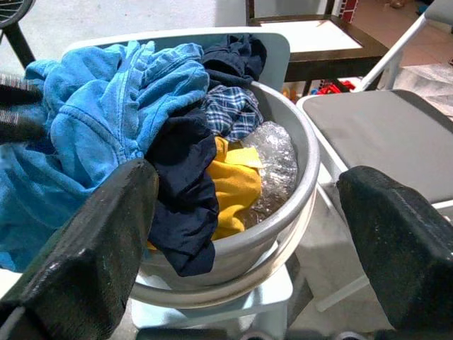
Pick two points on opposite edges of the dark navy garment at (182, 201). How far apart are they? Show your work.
Real size ≈ 14.5 cm
Endpoints: (179, 110), (185, 276)
Apparent size = √((185 − 179)² + (276 − 110)²) = 166 px
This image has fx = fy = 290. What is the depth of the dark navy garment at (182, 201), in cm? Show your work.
Distance = focal length × real size / apparent size = 290 × 14.5 / 166 = 25.3 cm
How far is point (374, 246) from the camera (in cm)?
7.8
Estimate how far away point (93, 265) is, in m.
0.060
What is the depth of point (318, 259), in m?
0.923
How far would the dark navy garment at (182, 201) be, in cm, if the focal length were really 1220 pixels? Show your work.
Distance = focal length × real size / apparent size = 1220 × 14.5 / 166 = 106.6 cm
